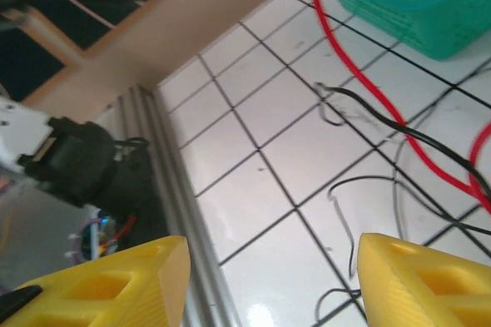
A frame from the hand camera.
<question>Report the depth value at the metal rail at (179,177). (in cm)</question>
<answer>In camera coordinates, the metal rail at (179,177) has a depth of 44 centimetres.</answer>
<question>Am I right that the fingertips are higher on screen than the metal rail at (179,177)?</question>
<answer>No.</answer>
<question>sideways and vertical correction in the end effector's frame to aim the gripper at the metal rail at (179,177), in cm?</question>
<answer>To center the metal rail at (179,177) on the tool axis, the gripper moves 12 centimetres left and 18 centimetres down.</answer>
